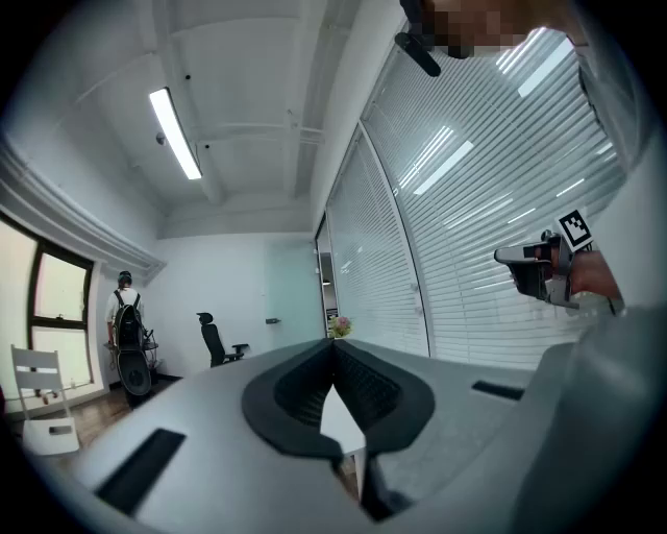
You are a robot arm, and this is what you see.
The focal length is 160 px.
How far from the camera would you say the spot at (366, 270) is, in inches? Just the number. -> 42.5
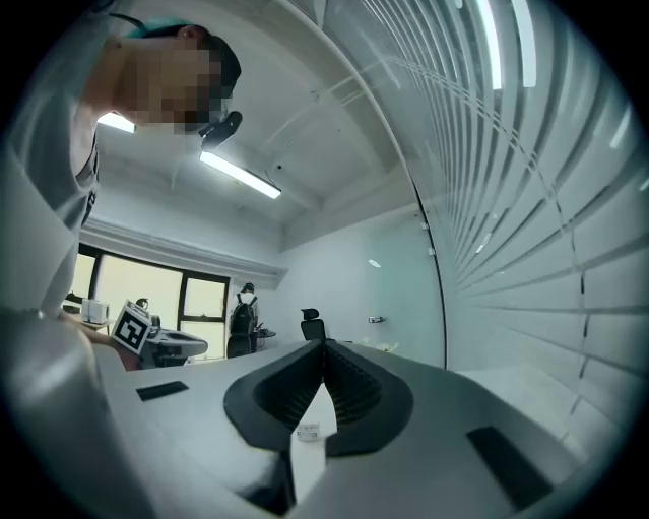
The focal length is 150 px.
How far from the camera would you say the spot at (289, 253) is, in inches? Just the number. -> 134.2
